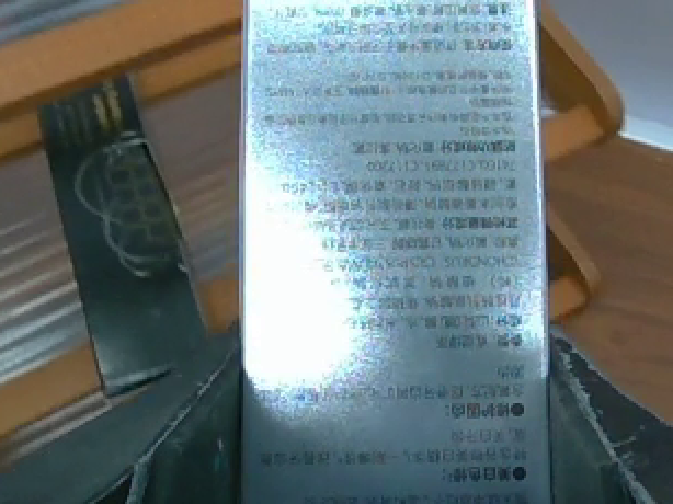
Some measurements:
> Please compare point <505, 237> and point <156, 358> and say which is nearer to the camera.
Point <505, 237>.
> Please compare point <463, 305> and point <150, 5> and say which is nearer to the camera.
Point <463, 305>.
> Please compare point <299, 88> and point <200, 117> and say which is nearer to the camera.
Point <299, 88>.
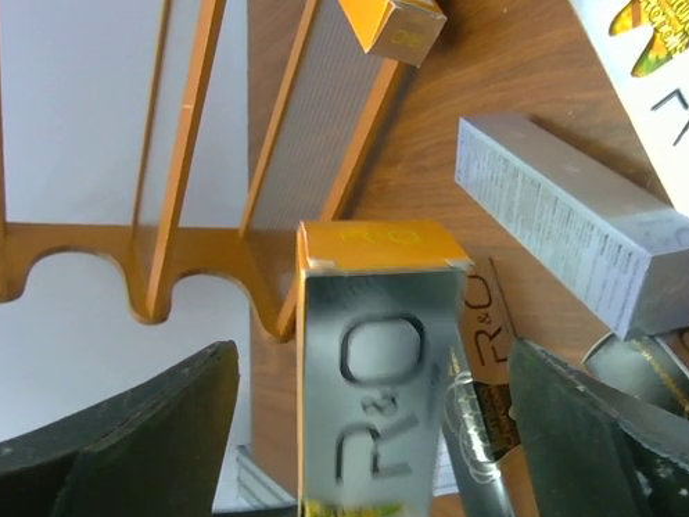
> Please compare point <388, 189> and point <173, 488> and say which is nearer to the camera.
Point <173, 488>.
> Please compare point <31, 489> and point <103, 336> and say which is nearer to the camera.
Point <31, 489>.
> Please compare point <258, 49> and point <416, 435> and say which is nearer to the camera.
Point <416, 435>.
